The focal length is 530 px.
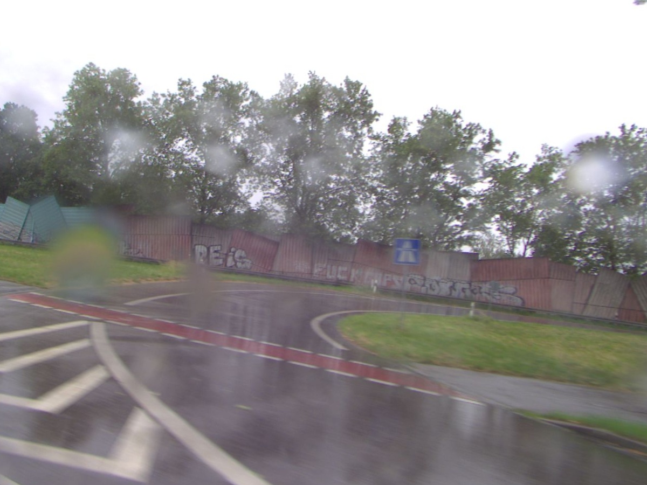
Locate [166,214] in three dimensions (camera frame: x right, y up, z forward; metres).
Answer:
(-18.57, 3.26, 61.41)

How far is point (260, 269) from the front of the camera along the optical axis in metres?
50.1

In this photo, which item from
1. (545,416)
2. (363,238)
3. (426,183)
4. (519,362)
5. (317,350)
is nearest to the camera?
(545,416)

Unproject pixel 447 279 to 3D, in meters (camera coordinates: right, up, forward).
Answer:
(11.20, -3.30, 50.70)

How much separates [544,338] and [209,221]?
3537cm

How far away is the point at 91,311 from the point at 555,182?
45191 millimetres

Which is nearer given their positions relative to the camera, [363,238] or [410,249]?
[410,249]

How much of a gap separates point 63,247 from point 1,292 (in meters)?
40.6

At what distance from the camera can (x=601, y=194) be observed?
52.4m

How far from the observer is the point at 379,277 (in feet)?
165

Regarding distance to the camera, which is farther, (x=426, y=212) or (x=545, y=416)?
(x=426, y=212)

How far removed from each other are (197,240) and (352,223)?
14803 millimetres

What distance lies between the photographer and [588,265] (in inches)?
2227

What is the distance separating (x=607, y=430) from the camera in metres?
7.65

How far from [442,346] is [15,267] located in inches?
659

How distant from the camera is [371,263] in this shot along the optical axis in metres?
50.4

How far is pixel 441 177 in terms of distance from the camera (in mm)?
50695

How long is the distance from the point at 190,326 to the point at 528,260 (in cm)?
4398

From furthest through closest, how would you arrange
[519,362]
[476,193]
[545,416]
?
1. [476,193]
2. [519,362]
3. [545,416]

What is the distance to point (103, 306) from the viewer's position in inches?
524

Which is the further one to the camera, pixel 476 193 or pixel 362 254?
pixel 476 193

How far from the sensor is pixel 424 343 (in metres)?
14.5

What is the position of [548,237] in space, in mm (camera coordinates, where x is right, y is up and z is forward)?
(19651, 344, 50326)
